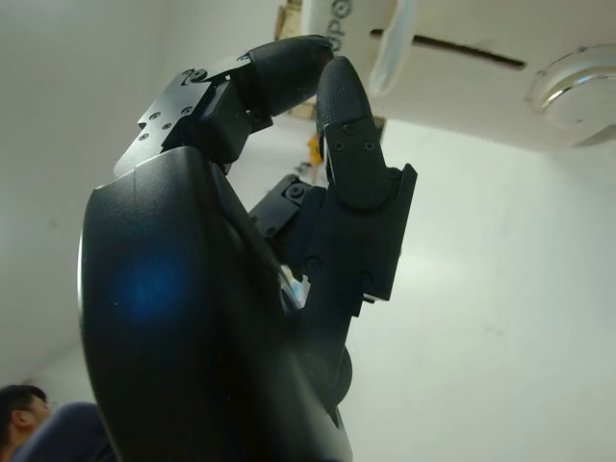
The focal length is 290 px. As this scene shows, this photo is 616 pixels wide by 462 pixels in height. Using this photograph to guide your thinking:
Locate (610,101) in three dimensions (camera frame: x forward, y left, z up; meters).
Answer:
(0.105, -0.119, 0.047)

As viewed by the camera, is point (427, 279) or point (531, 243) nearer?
point (531, 243)

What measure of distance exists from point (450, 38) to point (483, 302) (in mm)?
183

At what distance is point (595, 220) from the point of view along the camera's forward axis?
14.1 cm

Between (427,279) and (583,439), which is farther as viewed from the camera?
(427,279)

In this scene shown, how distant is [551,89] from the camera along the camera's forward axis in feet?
0.372

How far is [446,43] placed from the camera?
0.115 metres

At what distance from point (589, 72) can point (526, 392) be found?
0.165 metres

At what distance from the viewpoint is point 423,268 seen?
31.7 cm

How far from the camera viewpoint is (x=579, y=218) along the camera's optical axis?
150 mm

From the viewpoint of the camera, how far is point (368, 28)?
4.46 inches

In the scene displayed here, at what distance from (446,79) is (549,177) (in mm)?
107

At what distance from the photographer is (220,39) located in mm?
3060

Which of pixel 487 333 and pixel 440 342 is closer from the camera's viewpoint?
pixel 487 333

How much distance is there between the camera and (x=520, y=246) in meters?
0.189

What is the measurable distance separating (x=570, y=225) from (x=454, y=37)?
123 millimetres

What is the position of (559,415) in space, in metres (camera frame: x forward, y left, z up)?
(0.137, -0.129, -0.096)

